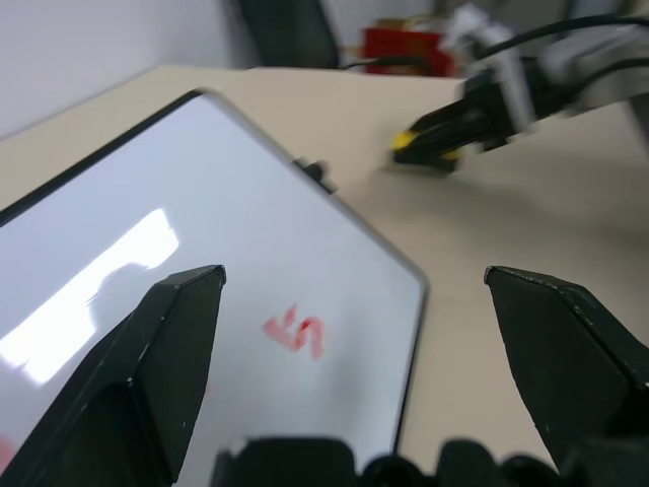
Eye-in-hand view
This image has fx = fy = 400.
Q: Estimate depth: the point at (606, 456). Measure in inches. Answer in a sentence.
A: The camera is separated from the point at (606, 456) by 2.0 in.
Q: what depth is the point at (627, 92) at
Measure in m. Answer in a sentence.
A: The camera is separated from the point at (627, 92) by 0.265 m.
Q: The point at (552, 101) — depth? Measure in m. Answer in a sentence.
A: Seen from the camera, the point at (552, 101) lies at a depth of 0.286 m.
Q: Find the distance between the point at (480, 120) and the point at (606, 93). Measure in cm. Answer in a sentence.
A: Measured in 3D, the distance from the point at (480, 120) to the point at (606, 93) is 8.3 cm.
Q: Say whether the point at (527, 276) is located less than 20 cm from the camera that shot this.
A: Yes.
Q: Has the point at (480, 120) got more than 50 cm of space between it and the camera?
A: No.
